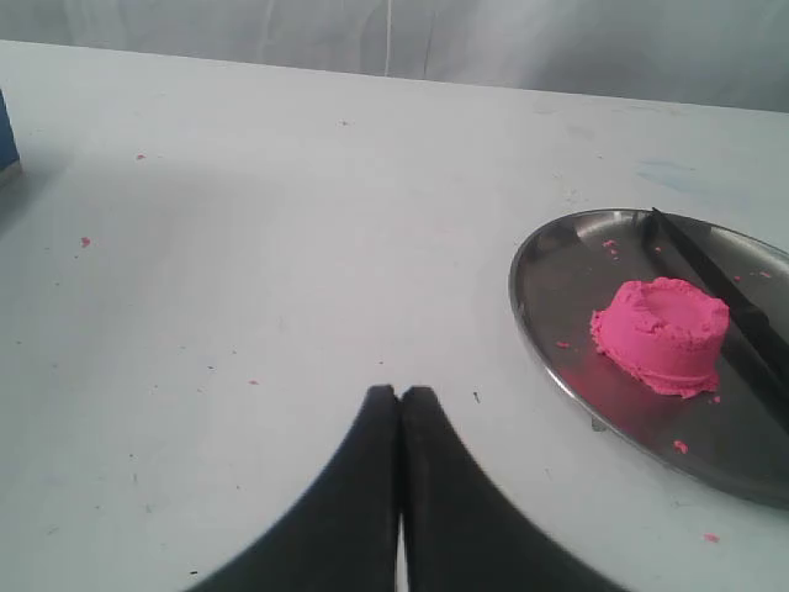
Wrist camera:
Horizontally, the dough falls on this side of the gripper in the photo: right
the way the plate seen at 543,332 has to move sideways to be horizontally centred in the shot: left.
